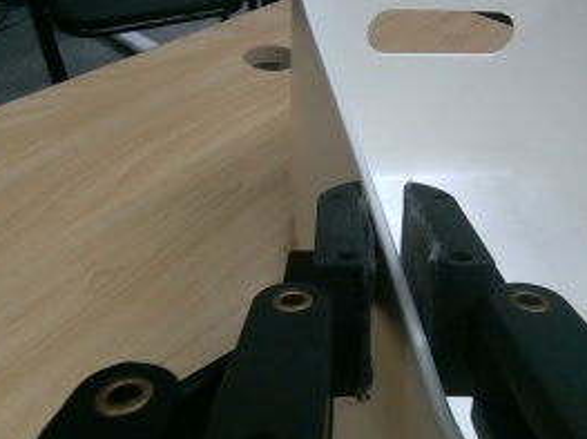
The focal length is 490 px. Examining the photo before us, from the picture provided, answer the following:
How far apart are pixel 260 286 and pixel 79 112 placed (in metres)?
0.212

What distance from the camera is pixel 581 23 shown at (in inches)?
9.90

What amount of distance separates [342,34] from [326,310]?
224 millimetres

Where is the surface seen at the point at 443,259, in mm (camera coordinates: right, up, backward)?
(24, -6, -75)

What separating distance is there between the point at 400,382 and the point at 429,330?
10mm

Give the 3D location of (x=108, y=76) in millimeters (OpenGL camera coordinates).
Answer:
(-150, 117, -407)

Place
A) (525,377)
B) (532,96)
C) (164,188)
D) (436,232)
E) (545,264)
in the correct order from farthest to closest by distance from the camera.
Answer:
(164,188), (532,96), (545,264), (436,232), (525,377)

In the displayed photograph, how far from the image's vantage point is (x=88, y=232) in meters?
0.285

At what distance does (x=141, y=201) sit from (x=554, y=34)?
0.858 feet

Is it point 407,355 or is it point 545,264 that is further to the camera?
point 545,264

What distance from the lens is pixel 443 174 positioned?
30.5 cm

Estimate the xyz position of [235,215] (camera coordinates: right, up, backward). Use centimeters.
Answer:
(-3.4, 0.3, -29.7)

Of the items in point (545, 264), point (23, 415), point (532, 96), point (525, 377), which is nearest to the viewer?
point (525, 377)

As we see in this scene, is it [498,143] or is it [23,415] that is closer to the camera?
[23,415]

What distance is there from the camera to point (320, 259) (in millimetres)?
80

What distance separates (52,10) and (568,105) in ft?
3.050

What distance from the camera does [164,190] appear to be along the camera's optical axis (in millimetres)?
311

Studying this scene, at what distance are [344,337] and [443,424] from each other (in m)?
0.020

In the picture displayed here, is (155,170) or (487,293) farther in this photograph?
(155,170)

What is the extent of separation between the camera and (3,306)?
0.823ft

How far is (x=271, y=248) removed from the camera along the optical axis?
27.8cm

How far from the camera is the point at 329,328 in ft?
0.218

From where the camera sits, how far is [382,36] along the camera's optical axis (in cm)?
48.0
